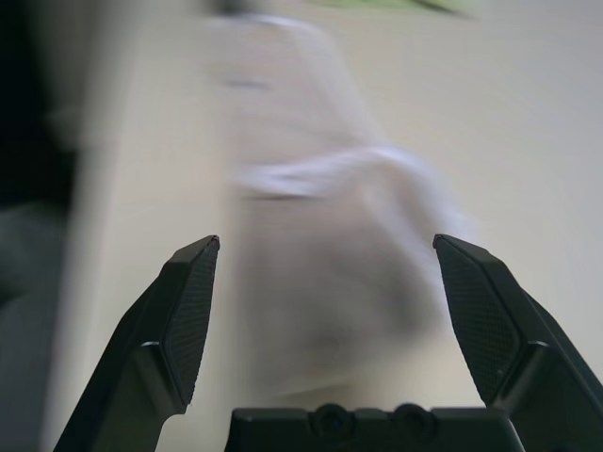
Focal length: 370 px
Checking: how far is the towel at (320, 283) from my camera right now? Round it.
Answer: about 22 cm
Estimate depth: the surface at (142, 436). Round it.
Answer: about 8 cm
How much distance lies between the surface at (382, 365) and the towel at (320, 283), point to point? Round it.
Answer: about 6 cm
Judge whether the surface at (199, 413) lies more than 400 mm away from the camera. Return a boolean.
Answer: false
